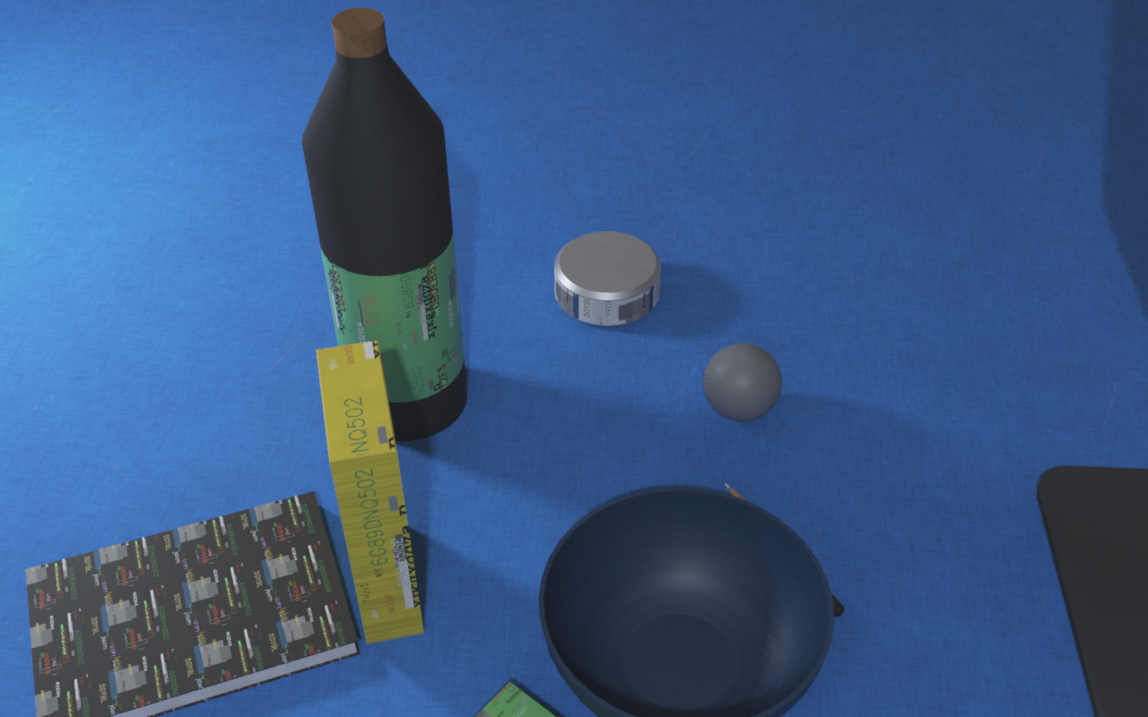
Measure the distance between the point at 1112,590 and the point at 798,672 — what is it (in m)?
0.225

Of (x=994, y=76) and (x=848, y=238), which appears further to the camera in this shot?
(x=994, y=76)

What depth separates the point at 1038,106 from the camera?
1.237m

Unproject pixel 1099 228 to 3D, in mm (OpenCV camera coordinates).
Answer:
(451, -112, 1098)

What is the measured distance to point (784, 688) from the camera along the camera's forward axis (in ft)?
2.444

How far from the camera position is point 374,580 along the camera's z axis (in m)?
0.756

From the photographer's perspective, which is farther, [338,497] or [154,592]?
[154,592]

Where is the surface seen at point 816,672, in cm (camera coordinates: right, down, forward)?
(13.4, 17.3, 70.4)

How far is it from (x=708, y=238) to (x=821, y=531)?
0.321m

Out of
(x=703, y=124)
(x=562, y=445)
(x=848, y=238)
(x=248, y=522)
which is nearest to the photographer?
(x=248, y=522)

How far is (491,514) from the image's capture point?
872 millimetres

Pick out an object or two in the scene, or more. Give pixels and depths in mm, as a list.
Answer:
- ball (743, 382): 896 mm
- book (187, 614): 797 mm

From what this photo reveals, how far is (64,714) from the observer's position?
2.449 feet

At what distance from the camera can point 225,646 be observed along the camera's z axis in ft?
2.558

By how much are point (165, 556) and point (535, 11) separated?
2.543 feet

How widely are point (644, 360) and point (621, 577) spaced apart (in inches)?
8.71

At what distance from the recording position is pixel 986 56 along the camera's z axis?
1305 millimetres

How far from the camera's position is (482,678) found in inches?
30.69
